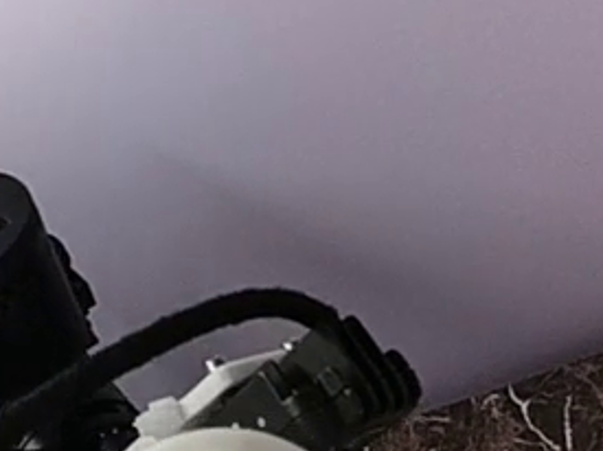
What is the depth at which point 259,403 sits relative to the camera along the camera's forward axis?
159 mm

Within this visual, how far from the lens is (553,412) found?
68.4 cm

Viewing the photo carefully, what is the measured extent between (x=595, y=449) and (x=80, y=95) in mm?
584

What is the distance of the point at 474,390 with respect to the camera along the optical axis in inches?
31.92

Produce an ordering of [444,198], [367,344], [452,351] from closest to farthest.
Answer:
[367,344] → [444,198] → [452,351]

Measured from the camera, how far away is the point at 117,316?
79.0 centimetres

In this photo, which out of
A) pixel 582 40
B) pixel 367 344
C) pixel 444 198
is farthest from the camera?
pixel 444 198

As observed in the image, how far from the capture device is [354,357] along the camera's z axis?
0.517 feet

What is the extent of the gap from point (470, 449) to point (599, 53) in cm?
40.2

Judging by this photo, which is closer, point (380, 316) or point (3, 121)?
point (3, 121)

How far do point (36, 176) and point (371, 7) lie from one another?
371mm

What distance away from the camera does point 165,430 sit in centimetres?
17.4

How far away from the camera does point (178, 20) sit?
67.4cm

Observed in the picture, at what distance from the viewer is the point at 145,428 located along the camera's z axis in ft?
0.588

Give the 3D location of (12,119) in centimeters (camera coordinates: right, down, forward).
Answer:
(-28.8, -11.0, 71.1)

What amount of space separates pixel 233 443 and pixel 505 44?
0.654 meters

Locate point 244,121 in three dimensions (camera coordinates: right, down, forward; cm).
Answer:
(-5.4, -9.9, 71.0)

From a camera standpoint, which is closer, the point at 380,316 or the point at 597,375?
the point at 597,375

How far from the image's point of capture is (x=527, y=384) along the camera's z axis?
740 mm

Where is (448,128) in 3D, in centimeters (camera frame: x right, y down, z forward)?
(14.0, -9.4, 70.8)

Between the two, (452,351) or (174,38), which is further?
(452,351)

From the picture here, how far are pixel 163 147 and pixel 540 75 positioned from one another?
37.0 centimetres

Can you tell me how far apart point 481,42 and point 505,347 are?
326mm
